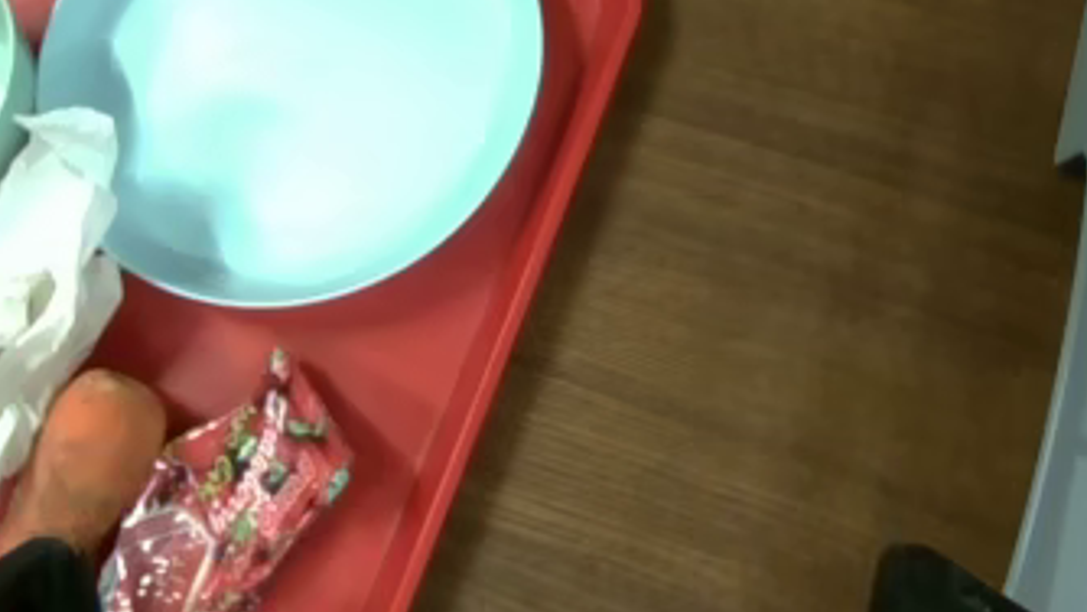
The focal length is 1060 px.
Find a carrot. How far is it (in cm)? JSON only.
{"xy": [105, 424], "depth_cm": 32.6}
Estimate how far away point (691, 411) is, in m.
0.346
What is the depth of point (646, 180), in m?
0.372
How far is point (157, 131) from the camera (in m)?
0.393
